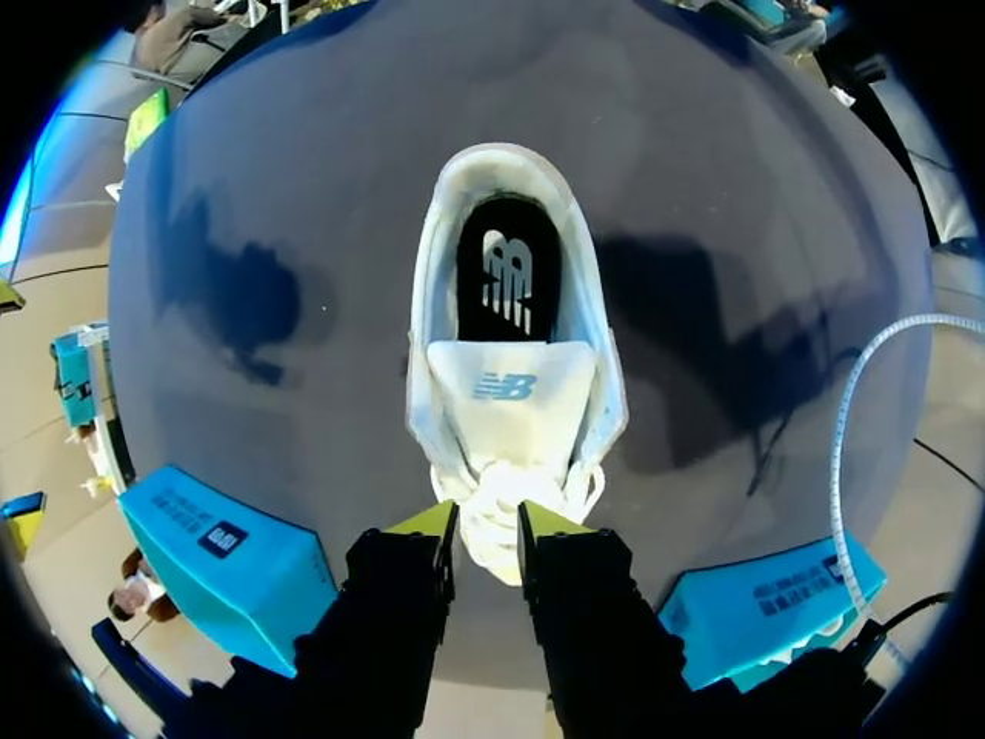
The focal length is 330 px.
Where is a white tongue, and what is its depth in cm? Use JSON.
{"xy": [514, 399], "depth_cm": 13.8}
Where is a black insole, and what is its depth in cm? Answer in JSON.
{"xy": [511, 277], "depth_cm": 17.9}
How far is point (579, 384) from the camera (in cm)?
13.3
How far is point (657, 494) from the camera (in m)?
0.243
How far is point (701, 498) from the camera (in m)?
0.239
